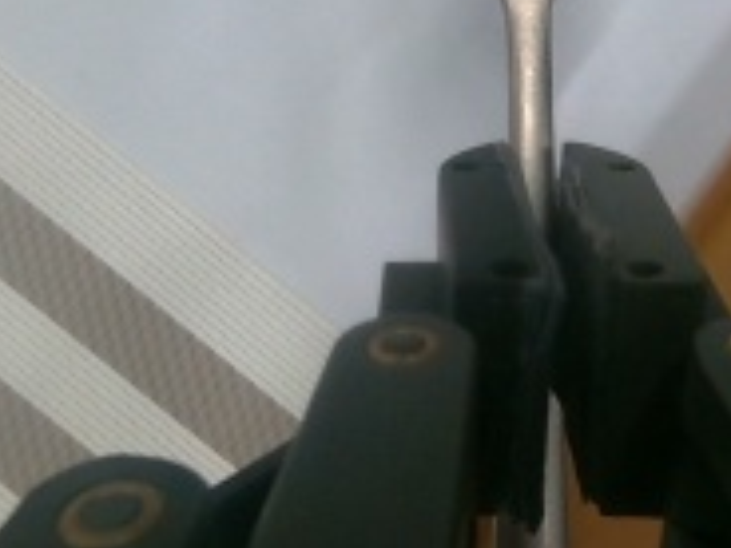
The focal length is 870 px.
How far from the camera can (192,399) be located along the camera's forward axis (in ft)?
0.441

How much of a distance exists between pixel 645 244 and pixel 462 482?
35mm

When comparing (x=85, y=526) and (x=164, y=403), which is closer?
(x=85, y=526)

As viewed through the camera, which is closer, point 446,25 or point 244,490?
point 244,490

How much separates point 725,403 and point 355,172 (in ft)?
0.269

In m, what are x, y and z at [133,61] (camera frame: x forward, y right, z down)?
(0.141, -0.036, -0.033)

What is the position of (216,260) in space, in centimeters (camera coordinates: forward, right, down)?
(13.7, -2.2, -0.2)

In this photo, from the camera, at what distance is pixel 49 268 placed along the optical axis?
0.450 feet

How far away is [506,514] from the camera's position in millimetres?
88

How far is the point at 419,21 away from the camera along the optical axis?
0.141 meters

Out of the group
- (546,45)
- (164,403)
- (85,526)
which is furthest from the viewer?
(164,403)

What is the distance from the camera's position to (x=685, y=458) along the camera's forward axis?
0.254ft

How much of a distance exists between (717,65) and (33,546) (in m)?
0.125

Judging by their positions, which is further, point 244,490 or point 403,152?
point 403,152

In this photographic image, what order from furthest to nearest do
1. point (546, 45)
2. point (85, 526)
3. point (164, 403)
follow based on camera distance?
point (164, 403) > point (546, 45) > point (85, 526)

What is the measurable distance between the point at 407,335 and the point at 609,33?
8.4 cm

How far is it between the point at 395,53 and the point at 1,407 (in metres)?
0.081

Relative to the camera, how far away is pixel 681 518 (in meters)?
0.078

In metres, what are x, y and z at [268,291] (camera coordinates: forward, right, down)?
(0.136, -0.015, 0.003)

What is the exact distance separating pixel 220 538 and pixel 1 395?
0.081 meters

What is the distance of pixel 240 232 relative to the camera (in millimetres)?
138

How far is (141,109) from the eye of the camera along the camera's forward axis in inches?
5.52

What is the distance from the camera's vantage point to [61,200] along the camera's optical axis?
13.8 cm
